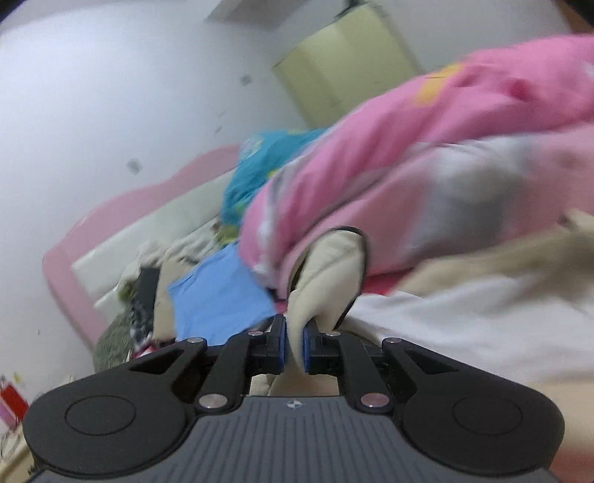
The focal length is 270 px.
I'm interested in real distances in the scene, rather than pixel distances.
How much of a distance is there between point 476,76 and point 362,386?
19.25 inches

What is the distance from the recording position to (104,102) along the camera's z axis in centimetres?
103.2

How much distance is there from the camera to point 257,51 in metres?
1.904

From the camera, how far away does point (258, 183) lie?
891 millimetres

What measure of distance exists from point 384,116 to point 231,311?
50.4 cm

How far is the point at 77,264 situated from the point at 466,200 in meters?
1.240

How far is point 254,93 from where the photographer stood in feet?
5.929

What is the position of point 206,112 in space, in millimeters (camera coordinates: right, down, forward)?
(-558, -887, 1496)

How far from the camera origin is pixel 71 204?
917 millimetres

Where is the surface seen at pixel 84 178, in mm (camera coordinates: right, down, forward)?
(-974, -352, 968)

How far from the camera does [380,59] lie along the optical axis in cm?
161.0

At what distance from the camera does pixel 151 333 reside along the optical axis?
0.727 m

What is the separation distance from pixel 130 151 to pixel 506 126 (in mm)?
1465

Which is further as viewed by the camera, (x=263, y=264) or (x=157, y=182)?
(x=157, y=182)

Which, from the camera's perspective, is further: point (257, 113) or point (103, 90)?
point (257, 113)

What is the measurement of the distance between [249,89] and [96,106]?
1.139 m

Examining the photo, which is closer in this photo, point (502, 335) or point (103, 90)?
point (502, 335)

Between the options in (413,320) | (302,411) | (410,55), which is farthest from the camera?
(410,55)

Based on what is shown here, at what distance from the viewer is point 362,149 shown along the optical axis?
41.0 centimetres

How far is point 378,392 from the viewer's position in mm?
61

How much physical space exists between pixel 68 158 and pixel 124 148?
30.6cm

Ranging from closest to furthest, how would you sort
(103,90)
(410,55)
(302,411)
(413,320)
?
(302,411) → (413,320) → (103,90) → (410,55)

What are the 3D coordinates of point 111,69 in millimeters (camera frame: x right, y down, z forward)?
(-1051, -1058, 1039)
